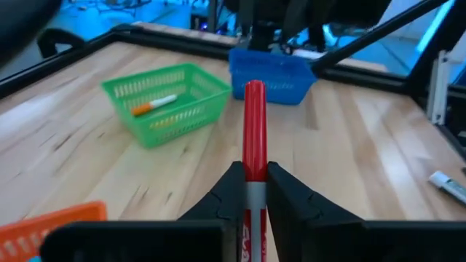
The red marker at (254, 131) closer than 0.8 centimeters to the fingertips? True or false?
=> false
